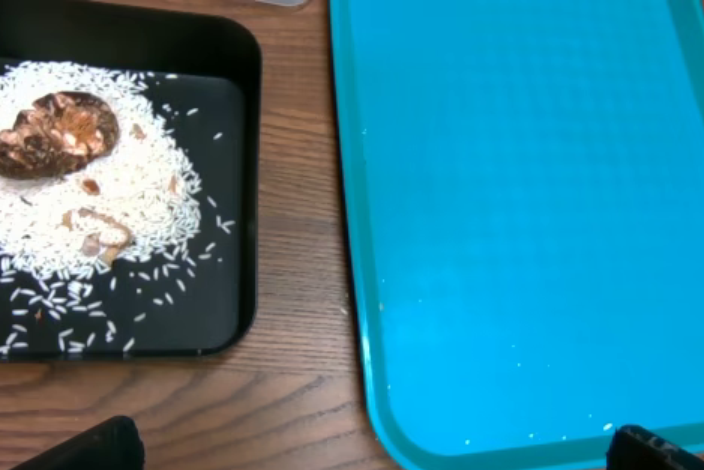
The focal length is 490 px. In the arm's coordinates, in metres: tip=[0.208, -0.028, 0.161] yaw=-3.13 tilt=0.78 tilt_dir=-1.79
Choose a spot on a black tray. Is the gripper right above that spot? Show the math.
Black tray: pixel (200, 47)
Where the gripper would land: (302, 427)
Offset right in the image ≈ -0.072 m
Offset up in the image ≈ 0.208 m
Image right, in the arm's axes = (cos(yaw), sin(yaw)) = (cos(-3.13), sin(-3.13)) = (-1.000, -0.012)
Image up, in the arm's axes = (-sin(yaw), cos(yaw)) = (0.012, -1.000)
Move = offset right * image right + offset up * image up = -0.072 * (-1.000, -0.012) + 0.208 * (0.012, -1.000) = (0.074, -0.207) m
New position = tip + move = (0.208, -0.028) + (0.074, -0.207) = (0.282, -0.235) m
Distance to move = sqrt(0.074^2 + (-0.207)^2) = 0.220 m
Lined up (within 0.02 m)? 0.220 >= 0.02, so no
